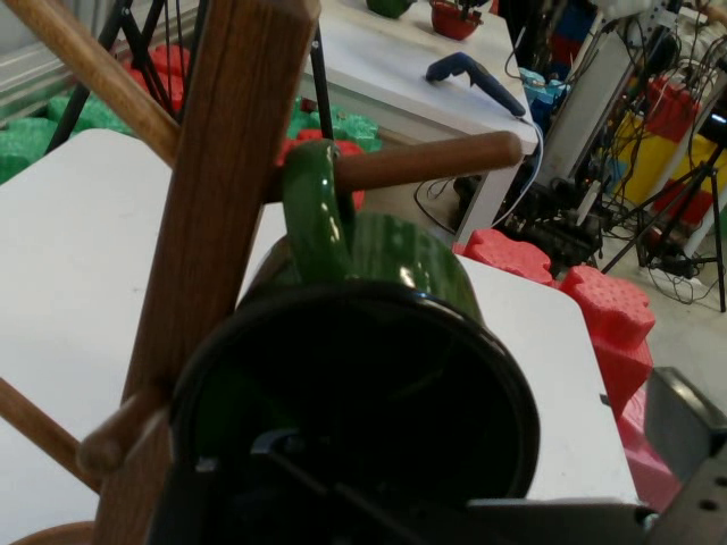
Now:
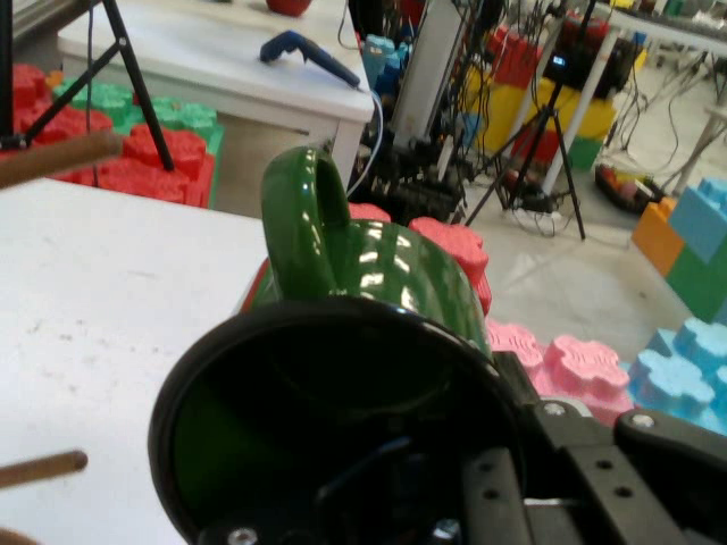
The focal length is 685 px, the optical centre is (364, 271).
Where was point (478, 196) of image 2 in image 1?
[616, 249]
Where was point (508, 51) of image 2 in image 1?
[667, 101]
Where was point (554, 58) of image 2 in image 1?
[714, 116]
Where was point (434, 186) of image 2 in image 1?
[571, 231]
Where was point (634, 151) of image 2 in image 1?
out of view
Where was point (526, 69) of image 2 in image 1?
[684, 123]
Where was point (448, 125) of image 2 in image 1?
[596, 169]
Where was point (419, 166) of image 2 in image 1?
[559, 208]
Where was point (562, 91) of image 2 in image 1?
[724, 151]
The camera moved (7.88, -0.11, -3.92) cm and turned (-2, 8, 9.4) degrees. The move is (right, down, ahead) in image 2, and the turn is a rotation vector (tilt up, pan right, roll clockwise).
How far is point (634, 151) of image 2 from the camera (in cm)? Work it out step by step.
Match in image 1: out of view, so can't triangulate
Estimated depth ~ 373.3 cm
